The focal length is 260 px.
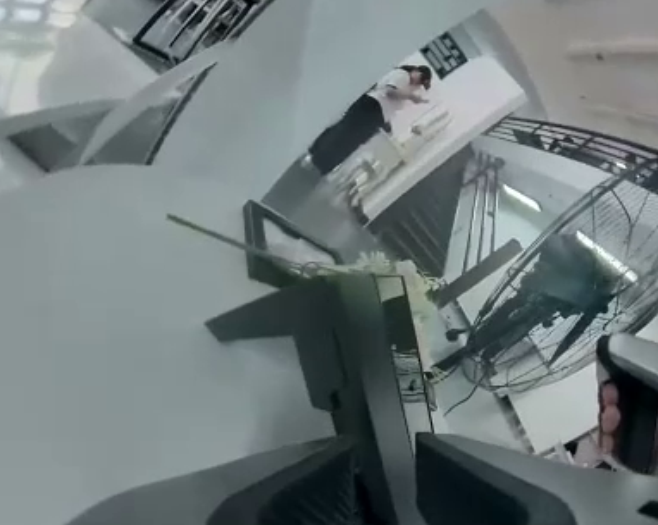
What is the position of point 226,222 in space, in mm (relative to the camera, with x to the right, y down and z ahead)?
(-101, -40, 259)

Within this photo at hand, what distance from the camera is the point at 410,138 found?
8.528 ft

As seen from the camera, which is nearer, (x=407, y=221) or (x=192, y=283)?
(x=192, y=283)

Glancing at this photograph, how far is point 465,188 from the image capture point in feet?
12.44

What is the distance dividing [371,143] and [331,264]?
249.8cm

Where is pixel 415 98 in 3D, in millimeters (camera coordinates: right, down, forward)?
(768, -1610, 2272)

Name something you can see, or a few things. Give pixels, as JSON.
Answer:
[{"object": "handset", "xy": [378, 431]}]

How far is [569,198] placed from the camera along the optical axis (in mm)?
2481

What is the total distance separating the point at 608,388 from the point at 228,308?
0.31 metres

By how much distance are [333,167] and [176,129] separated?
2310 mm

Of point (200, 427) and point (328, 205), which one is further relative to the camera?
point (328, 205)

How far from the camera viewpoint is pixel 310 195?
7.823 feet

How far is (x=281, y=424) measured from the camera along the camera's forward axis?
0.16 metres

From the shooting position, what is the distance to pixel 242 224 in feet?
0.90

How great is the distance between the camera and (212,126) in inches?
16.91

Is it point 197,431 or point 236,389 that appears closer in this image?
point 197,431

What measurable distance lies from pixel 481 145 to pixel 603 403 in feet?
16.81

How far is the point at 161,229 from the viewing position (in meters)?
0.20
